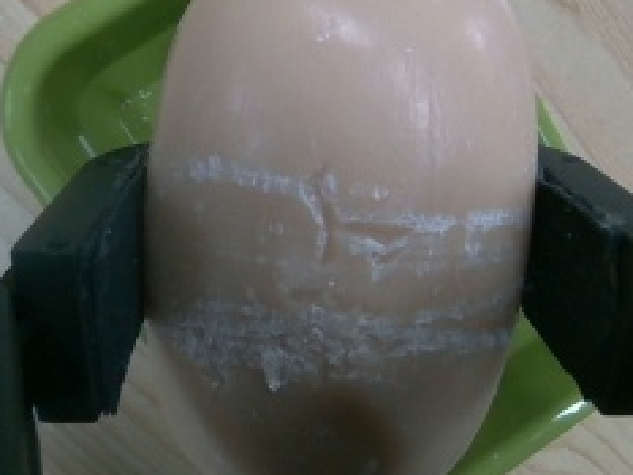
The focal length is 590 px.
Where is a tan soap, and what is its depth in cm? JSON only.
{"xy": [340, 166], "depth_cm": 7.5}
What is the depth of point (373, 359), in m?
0.078
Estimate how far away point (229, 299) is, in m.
0.080
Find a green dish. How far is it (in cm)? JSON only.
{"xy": [82, 80], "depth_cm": 12.2}
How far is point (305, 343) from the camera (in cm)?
7.8
